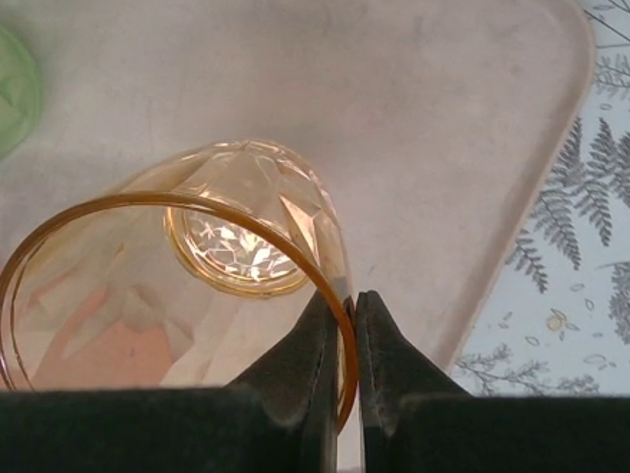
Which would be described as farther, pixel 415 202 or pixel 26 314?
pixel 415 202

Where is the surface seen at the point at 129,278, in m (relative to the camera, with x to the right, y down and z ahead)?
(-0.054, 0.012, 0.171)

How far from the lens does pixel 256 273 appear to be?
0.201 meters

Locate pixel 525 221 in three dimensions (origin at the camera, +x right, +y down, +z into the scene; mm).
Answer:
(99, -7, 258)

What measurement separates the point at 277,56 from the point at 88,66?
0.080 metres

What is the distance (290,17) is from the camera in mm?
234

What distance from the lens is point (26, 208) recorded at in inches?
10.42

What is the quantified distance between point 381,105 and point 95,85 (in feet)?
0.402

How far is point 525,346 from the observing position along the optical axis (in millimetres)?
281

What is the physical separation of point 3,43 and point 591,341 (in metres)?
0.296

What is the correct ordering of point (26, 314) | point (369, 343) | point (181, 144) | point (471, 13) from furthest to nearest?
point (181, 144), point (471, 13), point (26, 314), point (369, 343)

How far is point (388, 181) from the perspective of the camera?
254 millimetres

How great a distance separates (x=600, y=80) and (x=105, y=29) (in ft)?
0.702

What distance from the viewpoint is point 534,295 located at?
27.2 cm

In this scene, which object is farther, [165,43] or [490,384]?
[490,384]

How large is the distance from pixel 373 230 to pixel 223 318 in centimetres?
9.6

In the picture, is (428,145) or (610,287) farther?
(610,287)

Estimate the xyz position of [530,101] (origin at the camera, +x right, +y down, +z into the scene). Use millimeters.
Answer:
(94, -60, 240)

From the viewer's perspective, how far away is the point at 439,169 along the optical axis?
251 millimetres

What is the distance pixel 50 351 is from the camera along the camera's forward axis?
0.147 m

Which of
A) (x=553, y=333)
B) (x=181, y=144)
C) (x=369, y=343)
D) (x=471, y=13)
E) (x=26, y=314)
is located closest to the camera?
(x=369, y=343)

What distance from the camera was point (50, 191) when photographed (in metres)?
0.262

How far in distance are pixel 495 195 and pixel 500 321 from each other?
67 millimetres
